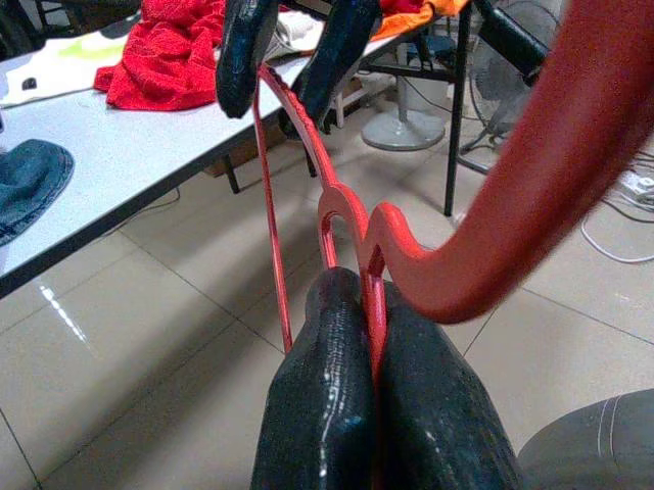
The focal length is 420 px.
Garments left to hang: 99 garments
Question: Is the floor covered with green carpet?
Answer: No, it is not.

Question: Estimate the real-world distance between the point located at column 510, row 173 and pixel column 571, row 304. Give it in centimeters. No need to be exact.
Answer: Somewhere around 120 centimeters.

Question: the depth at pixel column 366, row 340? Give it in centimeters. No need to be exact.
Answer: Estimated at 7 centimeters.

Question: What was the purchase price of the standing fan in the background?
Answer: The photo does not reveal what the fan cost.

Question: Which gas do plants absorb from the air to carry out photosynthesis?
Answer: Plants absorb carbon dioxide from the air for photosynthesis.

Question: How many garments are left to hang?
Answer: There are 99 garments left to hang.

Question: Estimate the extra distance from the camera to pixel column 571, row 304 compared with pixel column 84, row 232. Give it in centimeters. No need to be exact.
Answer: I'd say 74 centimeters.

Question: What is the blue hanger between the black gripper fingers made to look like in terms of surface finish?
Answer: The hanger between the gripper fingers is red rather than blue, and its surface looks smooth.

